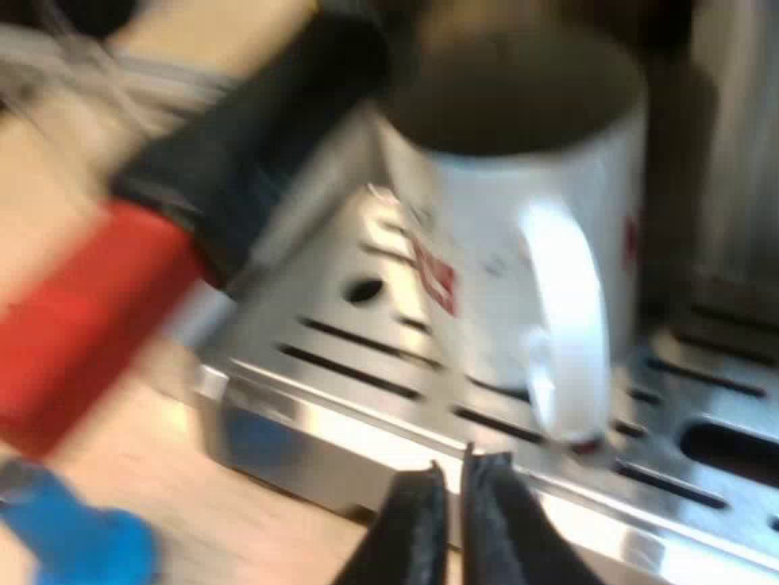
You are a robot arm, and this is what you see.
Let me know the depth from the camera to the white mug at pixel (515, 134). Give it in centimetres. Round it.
27 cm.
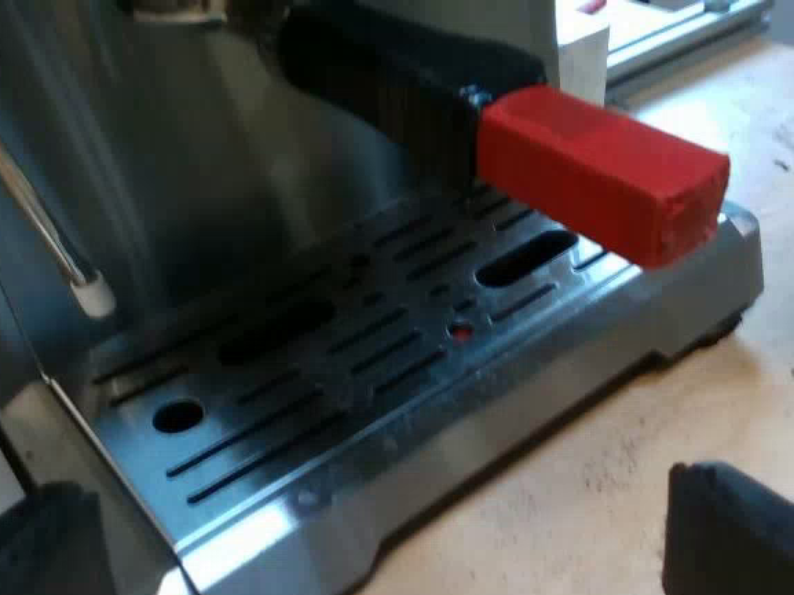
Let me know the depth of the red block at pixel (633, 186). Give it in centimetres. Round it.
14 cm.
